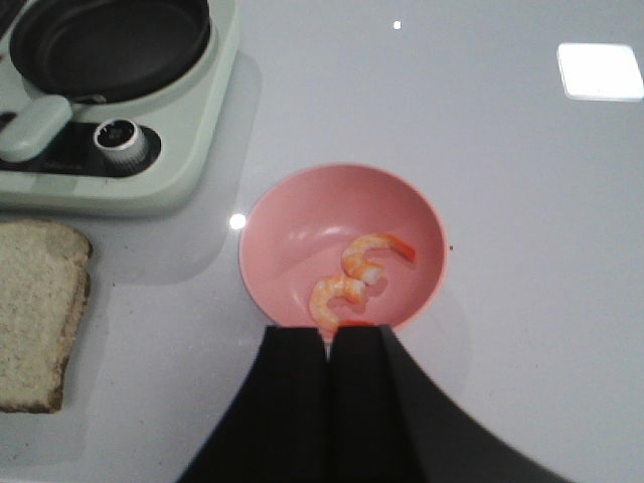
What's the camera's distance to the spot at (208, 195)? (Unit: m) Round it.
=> 0.42
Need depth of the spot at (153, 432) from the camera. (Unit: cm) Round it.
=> 33
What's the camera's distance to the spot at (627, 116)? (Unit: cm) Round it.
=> 45
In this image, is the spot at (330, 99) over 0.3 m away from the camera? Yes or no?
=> yes
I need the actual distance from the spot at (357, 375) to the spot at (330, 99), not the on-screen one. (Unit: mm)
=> 417
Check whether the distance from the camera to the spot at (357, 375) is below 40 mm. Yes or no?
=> no
